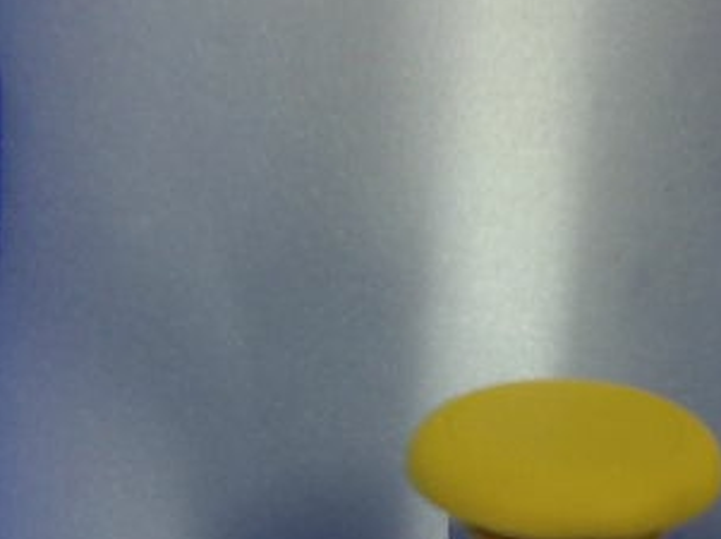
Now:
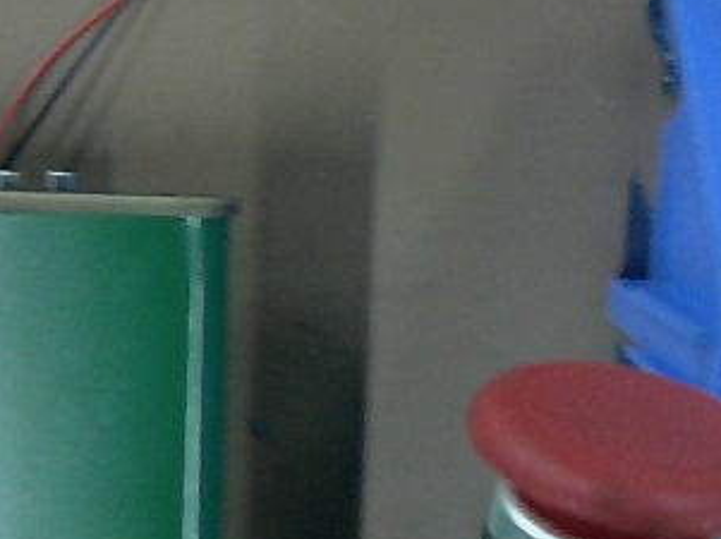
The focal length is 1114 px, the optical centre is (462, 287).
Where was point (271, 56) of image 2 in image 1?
out of view
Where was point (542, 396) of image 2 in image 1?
moved
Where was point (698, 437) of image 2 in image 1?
moved
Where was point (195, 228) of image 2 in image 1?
out of view
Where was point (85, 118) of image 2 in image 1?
out of view
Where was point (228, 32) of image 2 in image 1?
out of view
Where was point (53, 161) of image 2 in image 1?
out of view
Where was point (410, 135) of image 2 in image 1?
out of view
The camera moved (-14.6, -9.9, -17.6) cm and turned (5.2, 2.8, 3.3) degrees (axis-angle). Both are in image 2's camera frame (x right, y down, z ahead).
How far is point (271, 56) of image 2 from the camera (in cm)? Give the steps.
Match in image 1: out of view, so can't triangulate
Estimated depth ~ 36.0 cm
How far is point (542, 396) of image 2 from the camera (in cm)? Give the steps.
Match in image 1: it moved, so can't triangulate
Estimated depth ~ 14.8 cm
